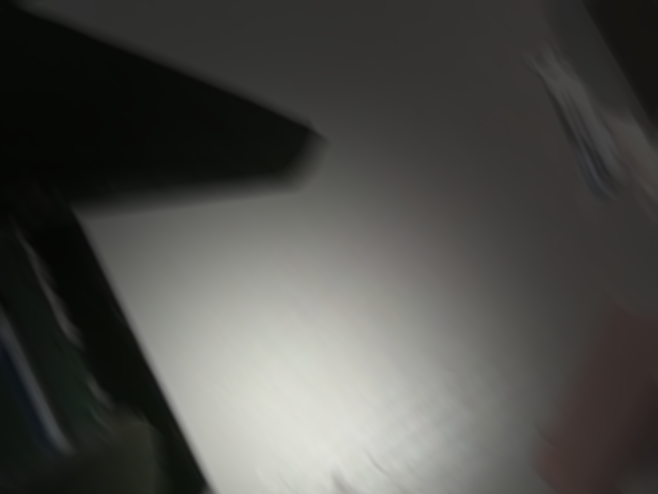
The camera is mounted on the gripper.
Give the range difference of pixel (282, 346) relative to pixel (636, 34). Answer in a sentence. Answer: The offset in depth of pixel (282, 346) relative to pixel (636, 34) is 0.126 metres.
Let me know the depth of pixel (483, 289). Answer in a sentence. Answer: The z-distance from the camera to pixel (483, 289) is 0.233 metres.
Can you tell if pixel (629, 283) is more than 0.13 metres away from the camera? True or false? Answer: true
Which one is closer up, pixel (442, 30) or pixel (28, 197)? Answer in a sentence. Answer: Comparing pixel (442, 30) with pixel (28, 197), the nearer to the camera is pixel (28, 197).
